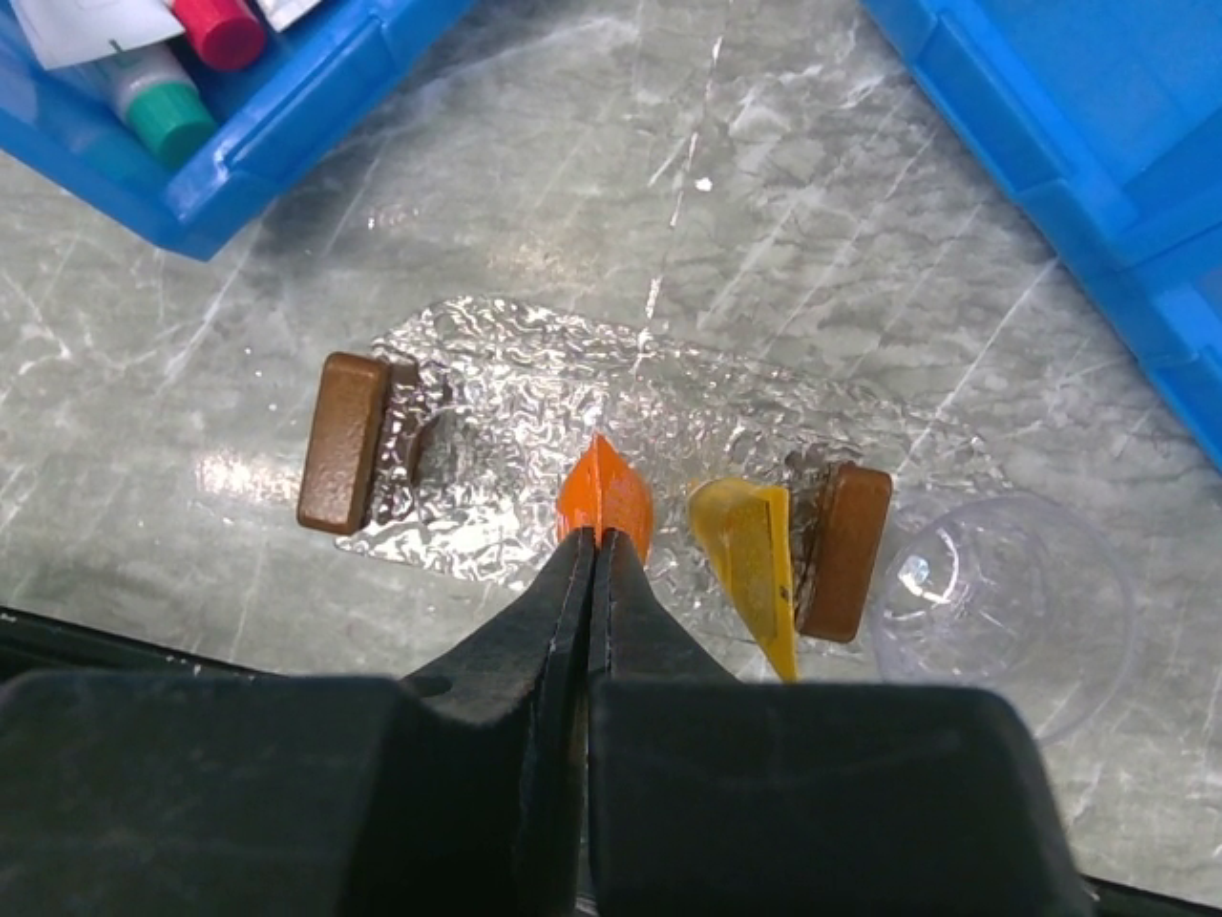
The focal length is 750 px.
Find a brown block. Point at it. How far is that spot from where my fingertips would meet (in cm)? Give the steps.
Where the fingertips would meet: at (598, 548), depth ≈ 14.9 cm
Brown block: at (337, 476), depth ≈ 24.5 cm
Ahead = object depth - fingertip depth = 24.5 - 14.9 = 9.6 cm
Right of the fingertips ≈ -8.9 cm
Down from the fingertips ≈ -1.1 cm
Straight-line distance = √(ahead² + right² + down²) = √(9.6² + (-8.9)² + (-1.1)²) = 13.1 cm
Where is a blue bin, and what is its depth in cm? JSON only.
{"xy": [1083, 100], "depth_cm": 31.1}
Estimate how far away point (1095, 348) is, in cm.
32.2
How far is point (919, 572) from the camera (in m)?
0.321
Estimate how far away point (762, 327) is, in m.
0.322
